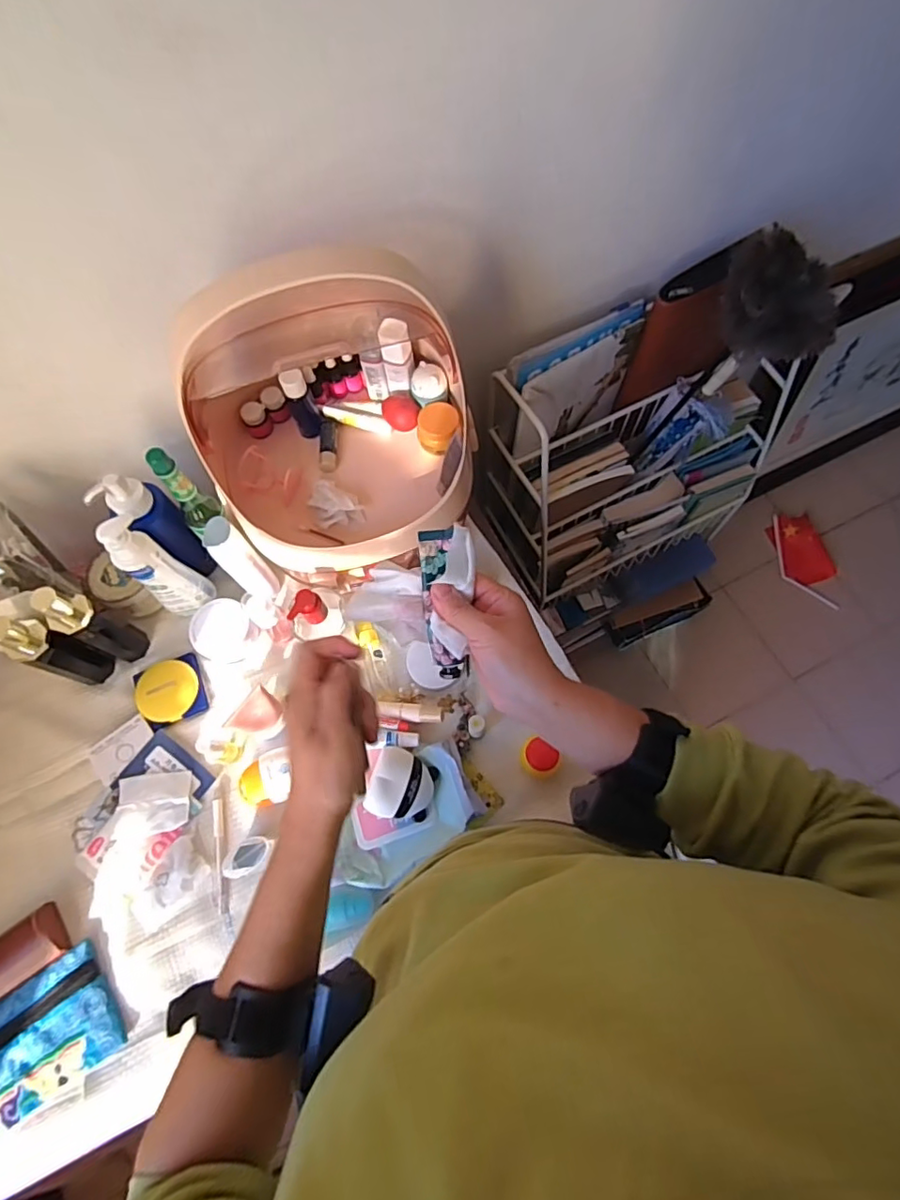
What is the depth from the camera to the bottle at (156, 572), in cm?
67.9
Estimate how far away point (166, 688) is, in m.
0.714
